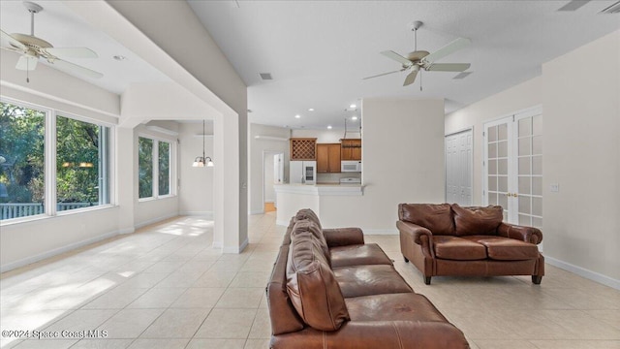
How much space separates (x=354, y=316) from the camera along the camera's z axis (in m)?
1.64

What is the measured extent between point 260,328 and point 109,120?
18.1ft

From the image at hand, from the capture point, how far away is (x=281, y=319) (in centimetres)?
136

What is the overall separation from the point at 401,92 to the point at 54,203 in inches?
256

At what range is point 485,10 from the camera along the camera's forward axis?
282 centimetres

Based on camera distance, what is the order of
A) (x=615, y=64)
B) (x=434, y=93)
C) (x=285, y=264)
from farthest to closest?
1. (x=434, y=93)
2. (x=615, y=64)
3. (x=285, y=264)

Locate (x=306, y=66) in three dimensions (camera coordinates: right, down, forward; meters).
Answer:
(-0.05, -1.64, 4.22)

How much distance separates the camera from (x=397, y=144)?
238 inches

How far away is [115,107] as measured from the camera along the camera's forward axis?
18.5ft

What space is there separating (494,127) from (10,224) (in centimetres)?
826

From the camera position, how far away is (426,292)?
3125 millimetres

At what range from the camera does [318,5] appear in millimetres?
2719

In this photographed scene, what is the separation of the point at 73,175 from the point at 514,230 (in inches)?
281

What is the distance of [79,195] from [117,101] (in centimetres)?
197

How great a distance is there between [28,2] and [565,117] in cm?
635

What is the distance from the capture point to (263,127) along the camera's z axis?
914cm

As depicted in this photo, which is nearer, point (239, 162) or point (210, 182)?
point (239, 162)

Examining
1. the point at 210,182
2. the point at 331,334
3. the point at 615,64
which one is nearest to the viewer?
the point at 331,334

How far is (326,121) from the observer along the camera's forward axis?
336 inches

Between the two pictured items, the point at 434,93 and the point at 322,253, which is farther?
the point at 434,93

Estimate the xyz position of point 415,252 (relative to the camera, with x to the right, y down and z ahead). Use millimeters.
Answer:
(1354, 1004, 3584)

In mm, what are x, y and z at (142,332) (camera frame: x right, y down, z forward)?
(-1422, 1340, 2369)

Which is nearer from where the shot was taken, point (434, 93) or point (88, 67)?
point (88, 67)
